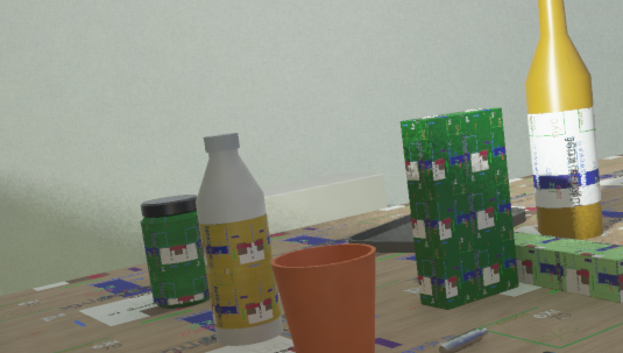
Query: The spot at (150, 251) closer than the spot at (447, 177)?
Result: no
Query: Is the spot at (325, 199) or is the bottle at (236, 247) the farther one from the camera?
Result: spot at (325, 199)
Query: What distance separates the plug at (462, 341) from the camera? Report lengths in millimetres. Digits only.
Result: 635
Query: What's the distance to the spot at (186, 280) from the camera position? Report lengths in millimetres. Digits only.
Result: 895
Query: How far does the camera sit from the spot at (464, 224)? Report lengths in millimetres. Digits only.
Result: 761
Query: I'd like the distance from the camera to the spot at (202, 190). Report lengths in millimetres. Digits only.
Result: 735
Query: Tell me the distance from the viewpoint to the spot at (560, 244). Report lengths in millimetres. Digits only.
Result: 789
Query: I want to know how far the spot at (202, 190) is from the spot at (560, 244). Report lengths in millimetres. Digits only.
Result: 336
